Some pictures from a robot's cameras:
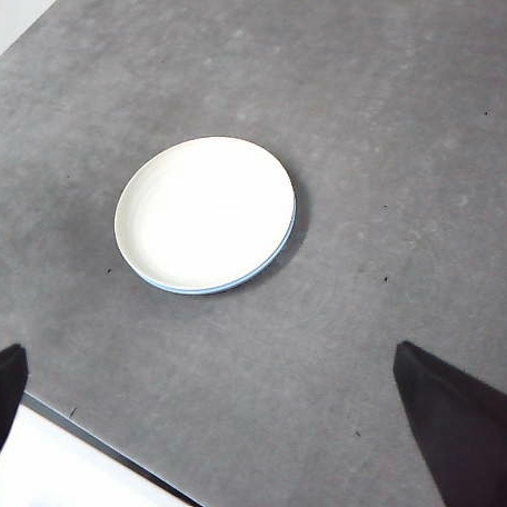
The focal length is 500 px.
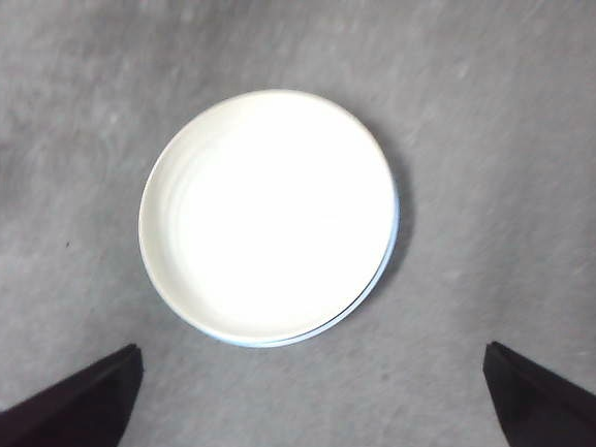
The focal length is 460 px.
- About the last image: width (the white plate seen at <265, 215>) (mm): 209
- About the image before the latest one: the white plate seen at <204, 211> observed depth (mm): 572
